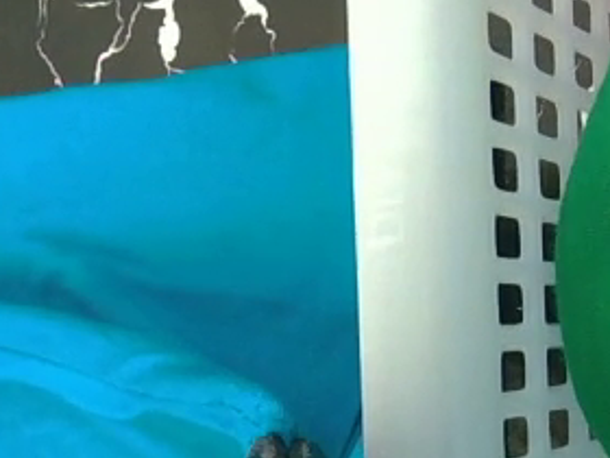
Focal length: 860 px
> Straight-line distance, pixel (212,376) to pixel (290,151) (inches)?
Around 2.8 in, point to point.
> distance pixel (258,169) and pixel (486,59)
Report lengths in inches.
Around 5.4 in.
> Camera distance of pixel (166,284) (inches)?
Around 11.1 in.
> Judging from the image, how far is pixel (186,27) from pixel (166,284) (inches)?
Looks like 3.3 in.
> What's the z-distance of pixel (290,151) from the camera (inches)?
Roughly 10.3 in from the viewpoint.
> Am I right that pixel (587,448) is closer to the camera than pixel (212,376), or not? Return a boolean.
true
